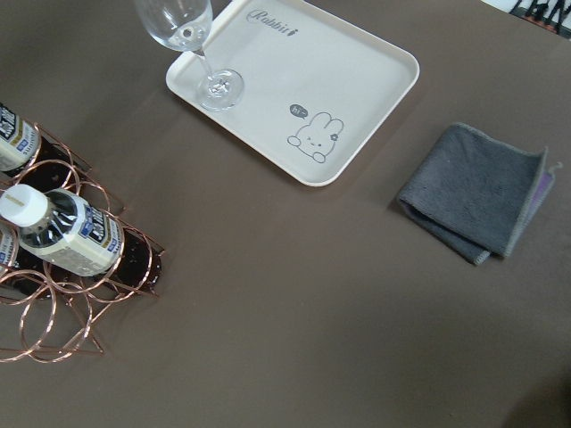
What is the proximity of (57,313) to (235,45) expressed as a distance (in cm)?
43.6

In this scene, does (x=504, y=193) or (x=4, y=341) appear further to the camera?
(x=4, y=341)

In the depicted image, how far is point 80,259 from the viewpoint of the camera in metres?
0.366

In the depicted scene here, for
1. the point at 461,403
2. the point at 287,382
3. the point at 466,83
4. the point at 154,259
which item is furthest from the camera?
the point at 466,83

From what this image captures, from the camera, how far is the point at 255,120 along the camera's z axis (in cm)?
55.2

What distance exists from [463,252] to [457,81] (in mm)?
221

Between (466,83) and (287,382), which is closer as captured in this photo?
(287,382)

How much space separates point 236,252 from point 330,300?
0.125m

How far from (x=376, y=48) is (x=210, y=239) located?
33.3 centimetres

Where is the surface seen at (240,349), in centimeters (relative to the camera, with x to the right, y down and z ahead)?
(-5.1, 15.1, 45.4)

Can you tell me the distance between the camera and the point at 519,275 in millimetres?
424

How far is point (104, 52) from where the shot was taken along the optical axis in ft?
2.153

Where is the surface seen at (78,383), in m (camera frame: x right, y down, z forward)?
(-0.241, 0.198, 0.476)

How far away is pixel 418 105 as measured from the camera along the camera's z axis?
0.513 m

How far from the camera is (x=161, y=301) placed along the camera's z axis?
492mm

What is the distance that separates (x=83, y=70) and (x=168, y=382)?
1.624 ft

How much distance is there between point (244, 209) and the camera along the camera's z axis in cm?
51.2

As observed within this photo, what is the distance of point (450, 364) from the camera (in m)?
0.409

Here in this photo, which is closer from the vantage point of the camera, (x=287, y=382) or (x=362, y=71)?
(x=287, y=382)

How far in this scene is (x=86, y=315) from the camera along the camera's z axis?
19.86 inches

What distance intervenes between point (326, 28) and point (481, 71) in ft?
0.706

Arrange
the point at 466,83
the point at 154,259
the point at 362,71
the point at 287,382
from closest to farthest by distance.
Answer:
the point at 287,382 < the point at 154,259 < the point at 466,83 < the point at 362,71

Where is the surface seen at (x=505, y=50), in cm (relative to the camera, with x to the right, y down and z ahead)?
(27.4, -20.3, 51.4)
